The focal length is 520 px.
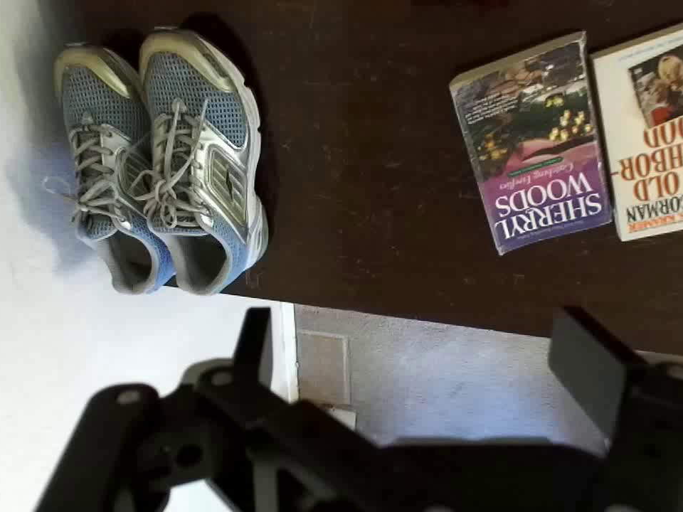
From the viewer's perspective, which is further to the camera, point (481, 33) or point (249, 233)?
point (249, 233)

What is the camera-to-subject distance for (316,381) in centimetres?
187.2

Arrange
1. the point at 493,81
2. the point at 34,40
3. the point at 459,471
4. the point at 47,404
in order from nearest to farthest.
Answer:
the point at 459,471, the point at 493,81, the point at 34,40, the point at 47,404

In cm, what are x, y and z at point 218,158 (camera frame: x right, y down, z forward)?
(-11.8, -9.3, 49.5)

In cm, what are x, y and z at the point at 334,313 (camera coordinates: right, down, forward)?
(-2.5, 18.3, 166.1)

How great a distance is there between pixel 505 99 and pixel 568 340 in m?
0.351

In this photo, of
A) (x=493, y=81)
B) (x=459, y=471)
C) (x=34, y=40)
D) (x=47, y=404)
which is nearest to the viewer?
(x=459, y=471)

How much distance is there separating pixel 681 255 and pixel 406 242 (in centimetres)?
26.7

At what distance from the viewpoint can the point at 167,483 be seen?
111mm

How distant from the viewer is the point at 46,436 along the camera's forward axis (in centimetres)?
60.6

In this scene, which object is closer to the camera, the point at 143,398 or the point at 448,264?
the point at 143,398

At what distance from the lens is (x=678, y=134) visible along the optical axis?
1.548 ft

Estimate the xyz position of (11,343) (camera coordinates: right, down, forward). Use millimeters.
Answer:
(-349, 92, 536)

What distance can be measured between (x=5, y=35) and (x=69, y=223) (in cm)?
20.3

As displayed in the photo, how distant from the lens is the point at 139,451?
94 millimetres

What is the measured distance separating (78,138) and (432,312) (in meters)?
0.427

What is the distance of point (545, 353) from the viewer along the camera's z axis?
1.596m

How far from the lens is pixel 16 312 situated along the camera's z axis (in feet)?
1.759

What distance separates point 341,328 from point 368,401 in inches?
13.92

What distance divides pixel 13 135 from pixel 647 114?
59.0cm

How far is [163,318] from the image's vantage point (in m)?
0.812

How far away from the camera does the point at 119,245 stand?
21.75 inches

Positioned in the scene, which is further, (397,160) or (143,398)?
(397,160)
